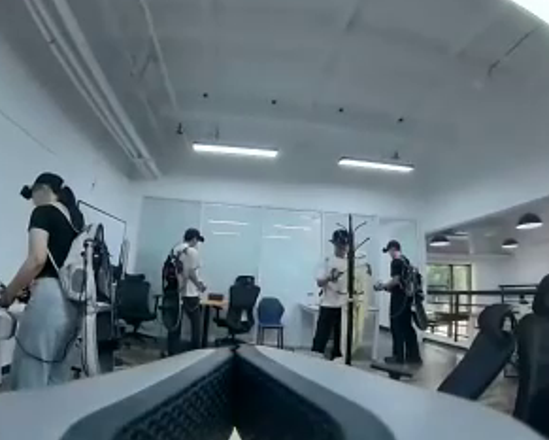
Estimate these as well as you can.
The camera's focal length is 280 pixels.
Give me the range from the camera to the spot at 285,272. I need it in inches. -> Estimated at 185.9 in.
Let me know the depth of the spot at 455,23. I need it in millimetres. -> Estimated at 2413 mm.
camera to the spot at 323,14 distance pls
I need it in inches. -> Roughly 99.5 in.
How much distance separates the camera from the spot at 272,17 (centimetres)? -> 258.9 cm.
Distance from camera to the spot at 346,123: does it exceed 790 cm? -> No.
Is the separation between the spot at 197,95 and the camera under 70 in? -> No.
